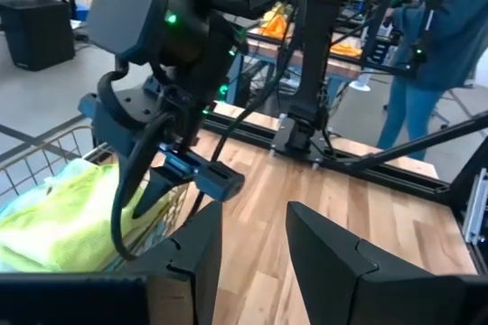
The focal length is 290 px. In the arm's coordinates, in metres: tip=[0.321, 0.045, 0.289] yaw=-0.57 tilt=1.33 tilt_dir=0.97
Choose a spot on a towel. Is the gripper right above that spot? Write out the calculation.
Towel: pixel (69, 217)
Going straight down, the gripper lands: below the image
Gap right in the image ≈ -0.162 m
Gap up in the image ≈ 0.146 m
Image right, in the arm's axes = (cos(yaw), sin(yaw)) = (cos(-0.57), sin(-0.57)) = (0.842, -0.540)
Image up, in the arm's axes = (-sin(yaw), cos(yaw)) = (0.540, 0.842)
Move = gap right × image right + gap up × image up = -0.162 × (0.842, -0.540) + 0.146 × (0.540, 0.842) = (-0.058, 0.210) m
Target = tip + move = (0.321, 0.045) + (-0.058, 0.210) = (0.263, 0.255) m
Length of the move = √((-0.058)² + 0.210²) = 0.218 m
Lined up (within 0.02 m)? 0.218 ≥ 0.02, so no
